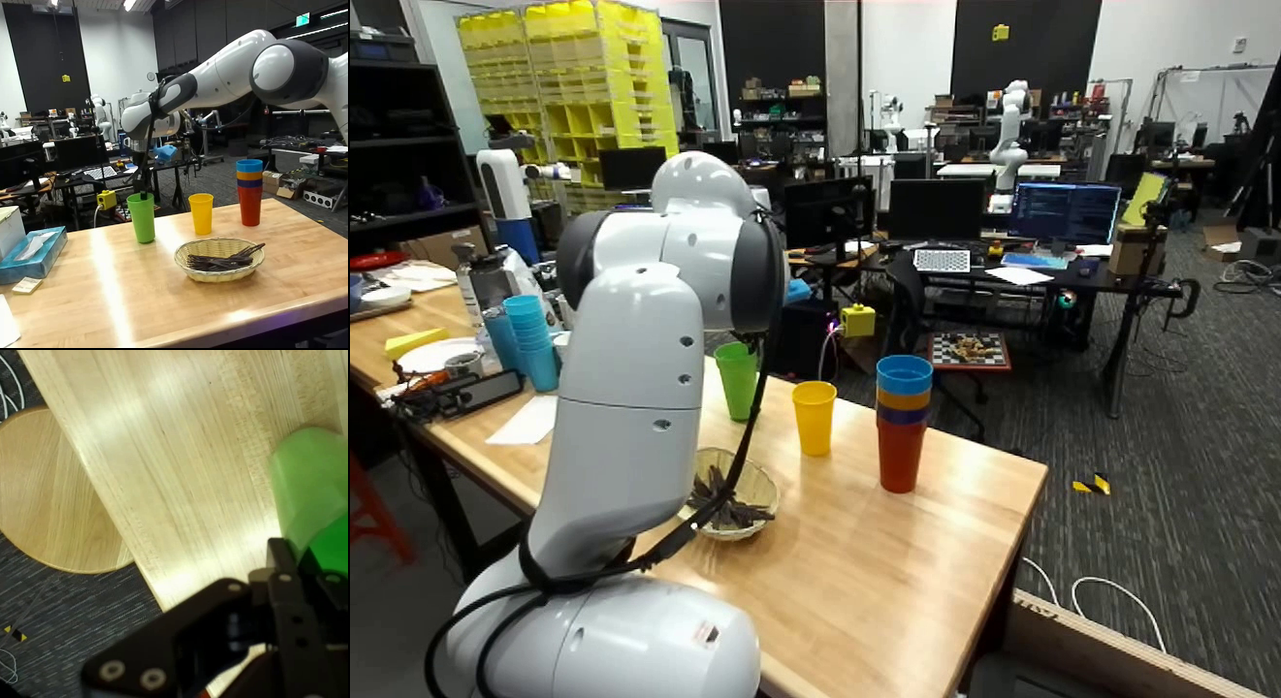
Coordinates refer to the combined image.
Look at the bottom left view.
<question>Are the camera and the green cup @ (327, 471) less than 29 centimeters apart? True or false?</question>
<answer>true</answer>
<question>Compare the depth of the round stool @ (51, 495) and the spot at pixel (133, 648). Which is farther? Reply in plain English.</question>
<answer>Measured from the camera, the farther of the round stool @ (51, 495) and the spot at pixel (133, 648) is the round stool @ (51, 495).</answer>
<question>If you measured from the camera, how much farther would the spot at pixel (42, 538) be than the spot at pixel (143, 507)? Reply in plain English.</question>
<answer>The depth of the spot at pixel (42, 538) minus the depth of the spot at pixel (143, 507) comes out to 41.3 centimeters.</answer>
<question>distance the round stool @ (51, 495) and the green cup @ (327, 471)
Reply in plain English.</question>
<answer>The estimated distance from the green cup @ (327, 471) to the round stool @ (51, 495) is 60.0 centimeters.</answer>
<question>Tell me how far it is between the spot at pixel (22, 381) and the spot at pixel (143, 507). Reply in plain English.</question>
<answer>The distance separating the spot at pixel (22, 381) and the spot at pixel (143, 507) is roughly 116.1 centimeters.</answer>
